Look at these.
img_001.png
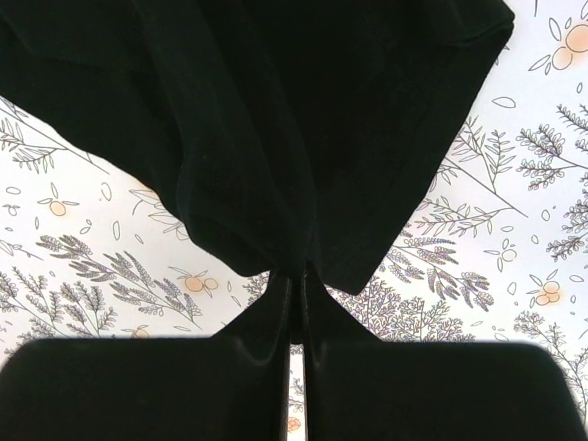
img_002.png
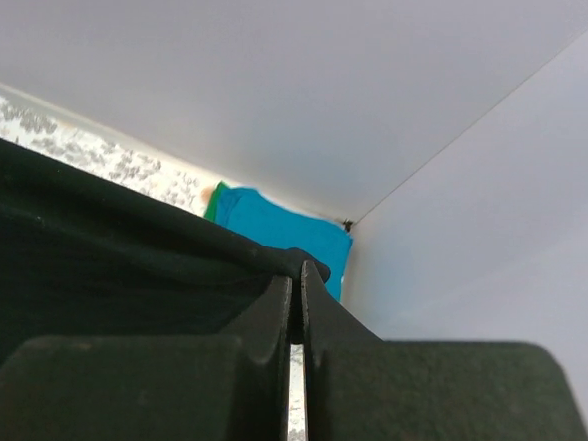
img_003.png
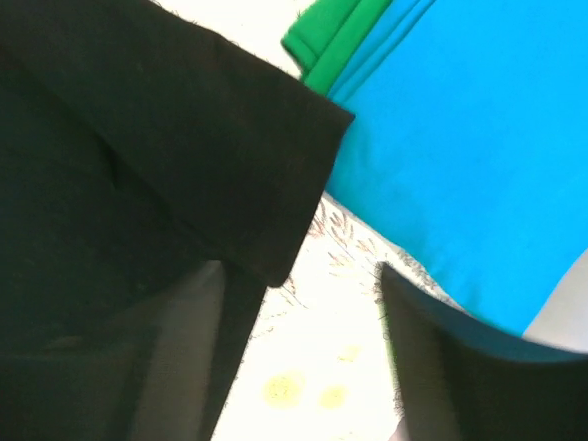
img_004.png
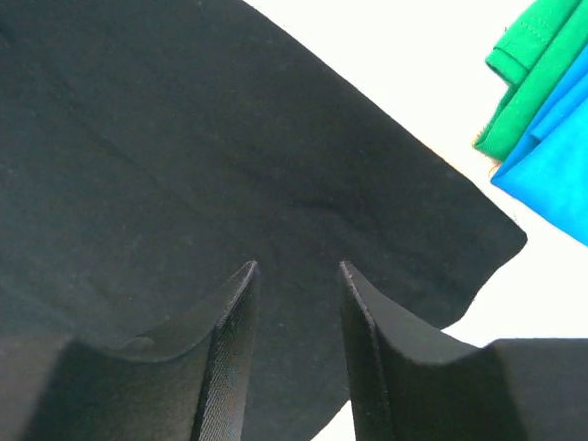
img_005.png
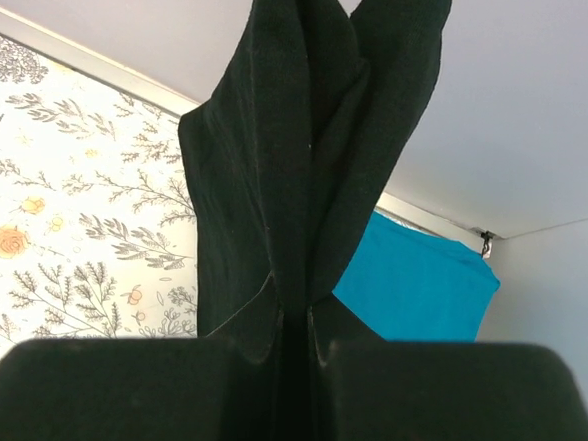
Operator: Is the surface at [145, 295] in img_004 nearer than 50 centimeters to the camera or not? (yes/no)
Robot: Yes
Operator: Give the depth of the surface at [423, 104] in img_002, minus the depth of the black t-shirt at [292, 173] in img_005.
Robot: 45.0 centimeters
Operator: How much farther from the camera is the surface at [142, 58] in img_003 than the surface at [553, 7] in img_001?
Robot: 2.6 centimeters
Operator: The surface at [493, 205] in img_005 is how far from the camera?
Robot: 43.2 centimeters
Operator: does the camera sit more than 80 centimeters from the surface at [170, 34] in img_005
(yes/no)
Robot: No
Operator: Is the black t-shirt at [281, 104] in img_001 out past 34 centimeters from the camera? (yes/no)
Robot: No
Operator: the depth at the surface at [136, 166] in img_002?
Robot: 65.1 centimeters
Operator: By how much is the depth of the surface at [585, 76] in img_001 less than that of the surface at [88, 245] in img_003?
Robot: 3.5 centimeters
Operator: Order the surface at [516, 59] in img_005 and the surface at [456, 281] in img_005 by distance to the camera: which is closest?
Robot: The surface at [516, 59] in img_005
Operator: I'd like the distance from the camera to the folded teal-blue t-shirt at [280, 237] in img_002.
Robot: 65.6 centimeters
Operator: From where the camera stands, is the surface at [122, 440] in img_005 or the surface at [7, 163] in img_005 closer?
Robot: The surface at [122, 440] in img_005
